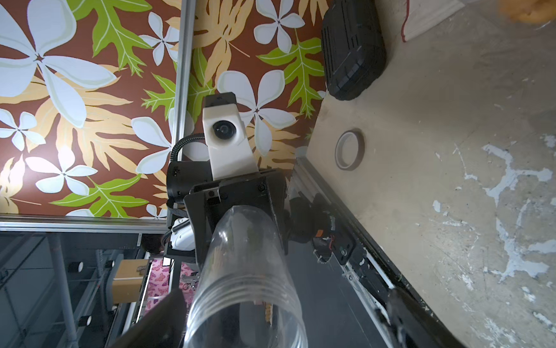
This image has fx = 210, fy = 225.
1. Is point (45, 116) more than 80 cm from where the picture was taken? (Y/N)
N
2. Please estimate how far point (521, 147) lies from point (76, 232). Tell me briefly.
The distance from point (521, 147) to point (76, 232) is 104.1 cm.
3. For this image, determine the depth of point (528, 38). Answer in a sentence.
From where the picture was taken, point (528, 38) is about 24.8 cm away.
4. How far from the camera would you say point (521, 147) is? Tell me briefly.
Looking through the camera, point (521, 147) is about 24.3 cm away.
5. Give me the depth of point (473, 60). Tell me briefly.
Along the camera's viewing axis, point (473, 60) is 29.9 cm out.
